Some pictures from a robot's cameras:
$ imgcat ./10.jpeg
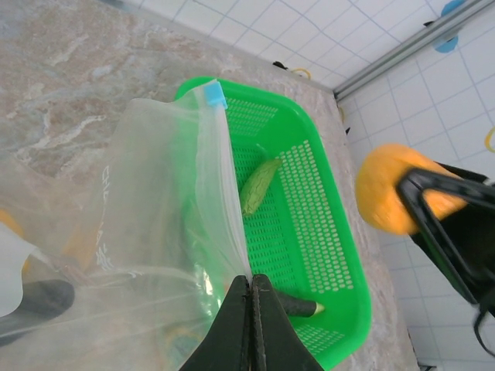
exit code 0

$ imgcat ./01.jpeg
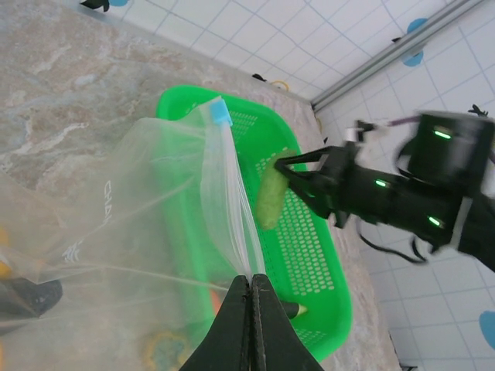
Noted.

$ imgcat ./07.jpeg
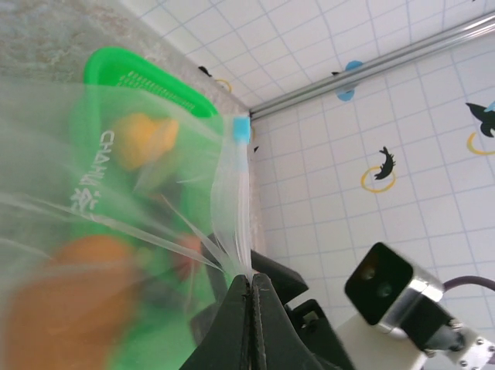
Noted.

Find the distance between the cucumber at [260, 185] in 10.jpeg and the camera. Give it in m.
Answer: The distance from the camera to the cucumber at [260, 185] in 10.jpeg is 0.467m.
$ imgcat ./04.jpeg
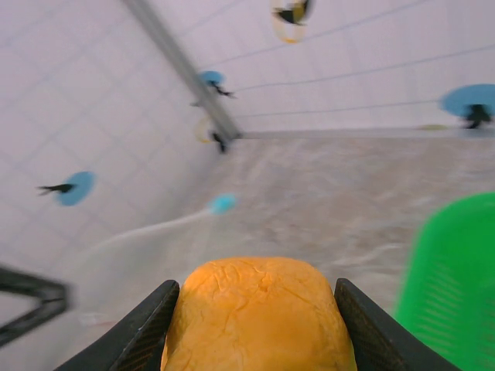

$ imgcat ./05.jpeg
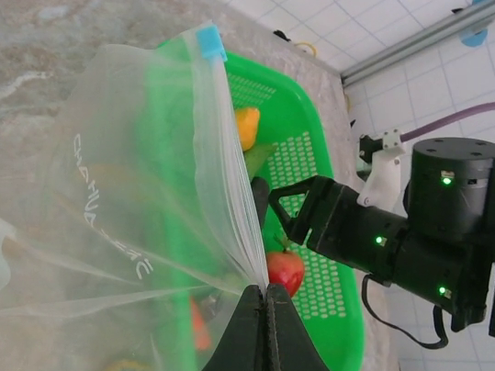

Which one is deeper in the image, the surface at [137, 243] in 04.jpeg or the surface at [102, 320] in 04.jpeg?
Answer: For the surface at [102, 320] in 04.jpeg versus the surface at [137, 243] in 04.jpeg, the deeper object is the surface at [137, 243] in 04.jpeg.
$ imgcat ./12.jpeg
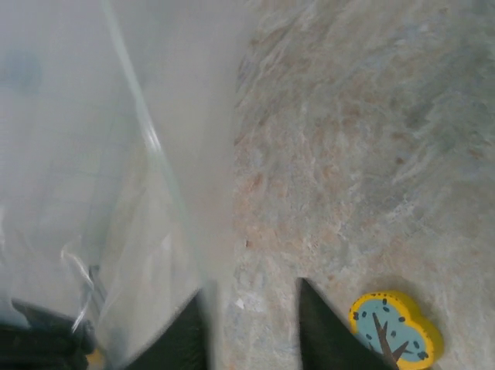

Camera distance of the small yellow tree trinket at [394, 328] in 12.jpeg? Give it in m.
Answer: The depth of the small yellow tree trinket at [394, 328] in 12.jpeg is 0.166m.
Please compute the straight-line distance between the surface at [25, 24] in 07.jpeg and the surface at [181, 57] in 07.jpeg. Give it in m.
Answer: A string stretched from the surface at [25, 24] in 07.jpeg to the surface at [181, 57] in 07.jpeg would measure 0.339m.
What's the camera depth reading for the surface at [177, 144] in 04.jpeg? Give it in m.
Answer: Looking through the camera, the surface at [177, 144] in 04.jpeg is about 0.768m away.
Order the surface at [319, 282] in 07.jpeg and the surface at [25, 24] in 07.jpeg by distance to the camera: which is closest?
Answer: The surface at [319, 282] in 07.jpeg and the surface at [25, 24] in 07.jpeg differ in depth, and the closer of them is the surface at [25, 24] in 07.jpeg.
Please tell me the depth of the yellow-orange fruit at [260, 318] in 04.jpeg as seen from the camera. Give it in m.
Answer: The yellow-orange fruit at [260, 318] in 04.jpeg lies at roughly 0.075m from the camera.
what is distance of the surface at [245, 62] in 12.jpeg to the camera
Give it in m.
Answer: Relative to the camera, the surface at [245, 62] in 12.jpeg sits at a depth of 0.341m.
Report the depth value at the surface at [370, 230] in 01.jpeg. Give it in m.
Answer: The z-distance from the camera to the surface at [370, 230] in 01.jpeg is 0.794m.
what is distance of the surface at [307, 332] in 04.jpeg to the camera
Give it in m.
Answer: The photo places the surface at [307, 332] in 04.jpeg at a depth of 0.073m.
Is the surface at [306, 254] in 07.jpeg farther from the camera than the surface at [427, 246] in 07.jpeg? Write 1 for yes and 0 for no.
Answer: 1
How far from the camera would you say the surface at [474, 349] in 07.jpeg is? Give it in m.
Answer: Seen from the camera, the surface at [474, 349] in 07.jpeg lies at a depth of 0.151m.
